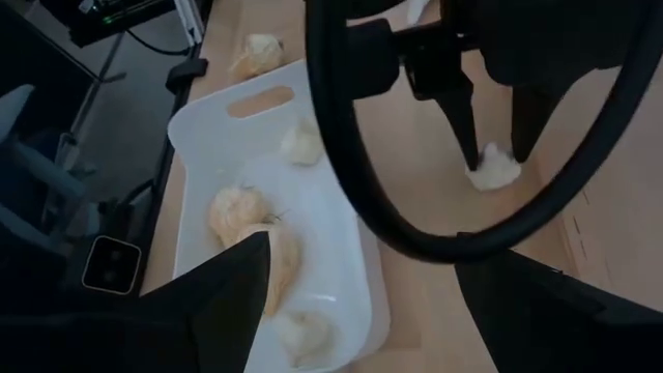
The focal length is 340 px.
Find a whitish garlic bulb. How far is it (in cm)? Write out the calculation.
Location: (240, 206)
Opposite edges: (213, 228), (259, 191)
Apparent size = √((259 - 213)² + (228 - 191)²) = 59 px
Actual size ≈ 4.4 cm
Distance = focal length × actual size / apparent size = 340 × 4.4 / 59 = 25.4 cm
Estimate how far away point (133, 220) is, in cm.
31.5
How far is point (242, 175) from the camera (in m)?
0.305
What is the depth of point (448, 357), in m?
0.197
